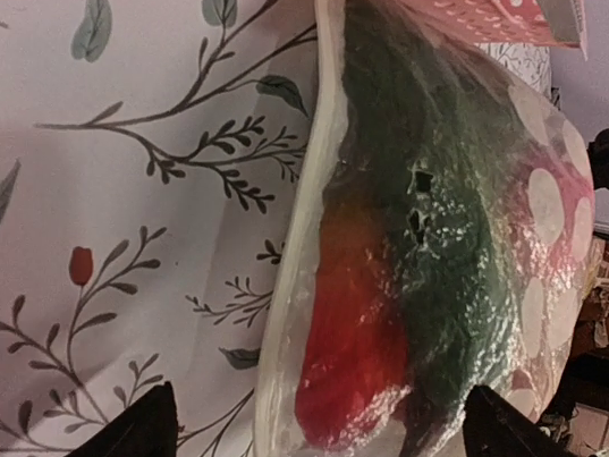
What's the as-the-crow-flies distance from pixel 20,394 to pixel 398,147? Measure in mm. It's about 135 millimetres.
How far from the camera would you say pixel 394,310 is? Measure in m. Pixel 394,310 sits about 0.107 metres away.
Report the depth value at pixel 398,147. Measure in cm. The camera is 10.8 centimetres from pixel 398,147.
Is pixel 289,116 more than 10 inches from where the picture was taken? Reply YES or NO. NO
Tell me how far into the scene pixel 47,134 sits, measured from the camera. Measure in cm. It's about 8.4 centimetres away.
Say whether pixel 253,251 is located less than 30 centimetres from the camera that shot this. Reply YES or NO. YES
